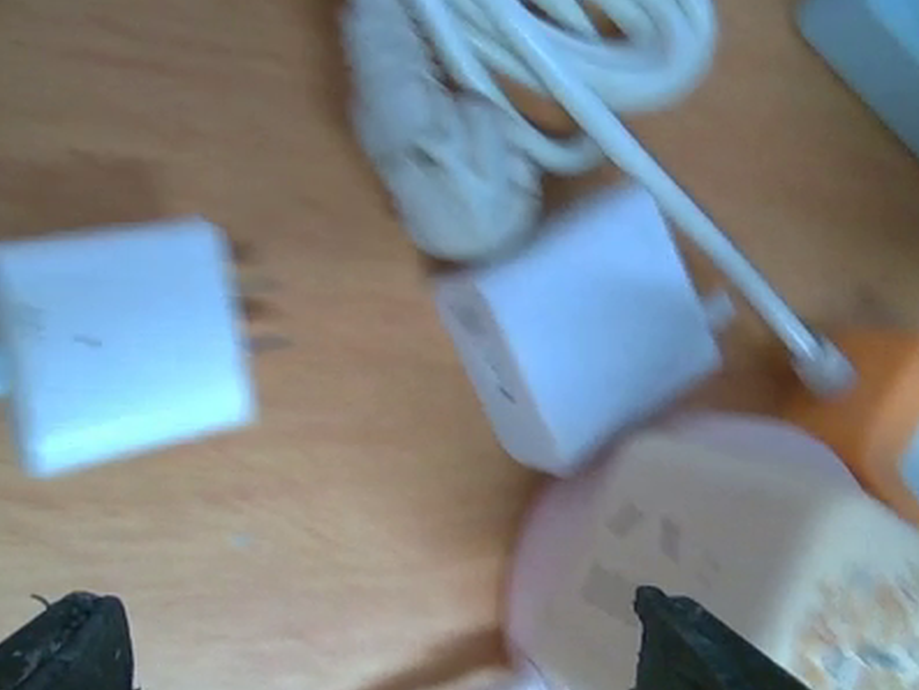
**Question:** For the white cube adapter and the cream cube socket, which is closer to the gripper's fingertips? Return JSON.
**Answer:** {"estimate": "cream cube socket"}

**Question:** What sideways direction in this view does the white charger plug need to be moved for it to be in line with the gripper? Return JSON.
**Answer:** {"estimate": "right"}

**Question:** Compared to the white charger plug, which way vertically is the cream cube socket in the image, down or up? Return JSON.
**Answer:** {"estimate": "down"}

